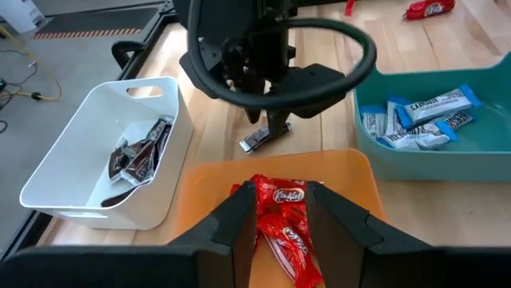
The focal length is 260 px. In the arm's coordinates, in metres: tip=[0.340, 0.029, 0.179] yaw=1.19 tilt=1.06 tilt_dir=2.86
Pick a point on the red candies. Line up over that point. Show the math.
Red candies: pixel (281, 210)
Where the gripper would land: (300, 282)
Offset right in the image ≈ -0.013 m
Offset up in the image ≈ 0.070 m
Image right, in the arm's axes = (cos(yaw), sin(yaw)) = (cos(1.19), sin(1.19)) = (0.372, 0.928)
Image up, in the arm's axes = (-sin(yaw), cos(yaw)) = (-0.928, 0.372)
Move = offset right × image right + offset up × image up = -0.013 × (0.372, 0.928) + 0.070 × (-0.928, 0.372) = (-0.070, 0.014) m
Goal = tip + move = (0.340, 0.029) + (-0.070, 0.014) = (0.270, 0.043) m
Distance to move = √((-0.070)² + 0.014²) = 0.071 m
Lined up before moving (within 0.02 m)? 0.071 ≥ 0.02, so no
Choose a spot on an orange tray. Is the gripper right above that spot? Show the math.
Orange tray: pixel (352, 180)
Where the gripper would land: (300, 282)
Offset right in the image ≈ 0.065 m
Offset up in the image ≈ 0.095 m
Image right, in the arm's axes = (cos(yaw), sin(yaw)) = (cos(1.19), sin(1.19)) = (0.372, 0.928)
Image up, in the arm's axes = (-sin(yaw), cos(yaw)) = (-0.928, 0.372)
Move = offset right × image right + offset up × image up = 0.065 × (0.372, 0.928) + 0.095 × (-0.928, 0.372) = (-0.064, 0.096) m
Goal = tip + move = (0.340, 0.029) + (-0.064, 0.096) = (0.276, 0.125) m
Distance to move = √((-0.064)² + 0.096²) = 0.115 m
Lined up (within 0.02 m)? 0.115 ≥ 0.02, so no
